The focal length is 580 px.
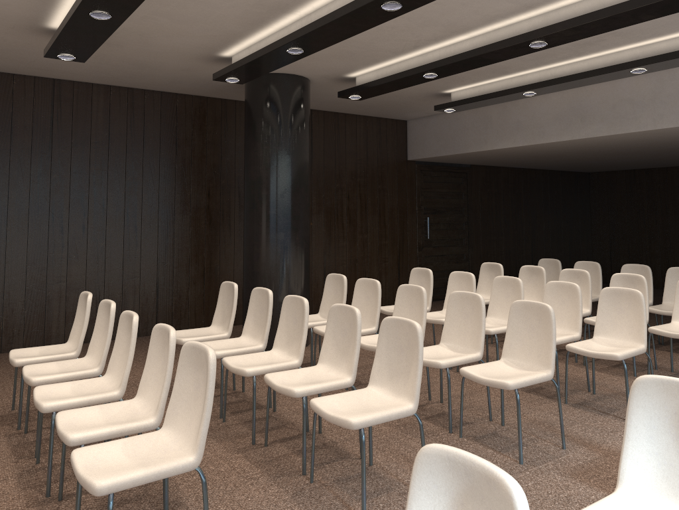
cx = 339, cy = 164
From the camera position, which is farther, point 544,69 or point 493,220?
point 493,220

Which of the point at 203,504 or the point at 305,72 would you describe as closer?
the point at 203,504

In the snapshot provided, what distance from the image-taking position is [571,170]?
41.6 feet

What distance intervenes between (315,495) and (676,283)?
5.36 meters

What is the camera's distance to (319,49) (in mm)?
5001

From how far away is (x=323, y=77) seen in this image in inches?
274

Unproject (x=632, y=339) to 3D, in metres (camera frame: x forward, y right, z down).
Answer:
(4.63, 2.33, 1.39)

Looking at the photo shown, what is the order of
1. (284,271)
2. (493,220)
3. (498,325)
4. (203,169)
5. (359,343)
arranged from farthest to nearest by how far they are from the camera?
1. (493,220)
2. (203,169)
3. (284,271)
4. (498,325)
5. (359,343)

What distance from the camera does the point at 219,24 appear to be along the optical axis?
16.5 ft

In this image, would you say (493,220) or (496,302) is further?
(493,220)

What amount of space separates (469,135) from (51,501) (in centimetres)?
719

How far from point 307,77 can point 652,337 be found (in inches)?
180

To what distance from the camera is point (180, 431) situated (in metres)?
2.71

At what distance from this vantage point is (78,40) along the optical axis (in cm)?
471

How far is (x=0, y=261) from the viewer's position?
650 centimetres

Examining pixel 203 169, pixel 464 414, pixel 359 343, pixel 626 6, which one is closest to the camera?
pixel 359 343

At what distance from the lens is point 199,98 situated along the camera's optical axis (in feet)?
26.2

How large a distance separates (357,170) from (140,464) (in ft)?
23.6

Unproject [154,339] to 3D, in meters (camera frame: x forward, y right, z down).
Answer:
(3.30, -1.05, 0.99)

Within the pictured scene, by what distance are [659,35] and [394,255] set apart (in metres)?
5.52

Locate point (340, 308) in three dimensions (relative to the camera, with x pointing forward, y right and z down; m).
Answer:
(3.96, 0.01, 0.98)

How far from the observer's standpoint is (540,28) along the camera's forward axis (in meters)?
4.69

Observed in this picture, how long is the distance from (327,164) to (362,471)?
21.1ft
